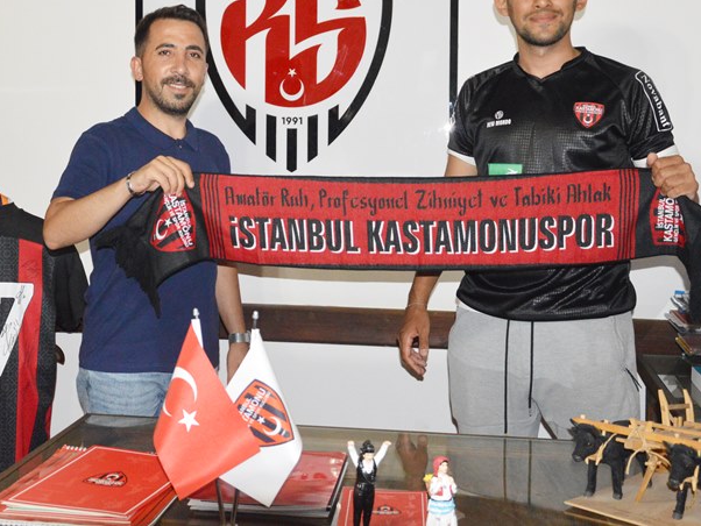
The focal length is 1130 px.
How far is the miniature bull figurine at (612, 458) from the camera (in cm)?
185.3
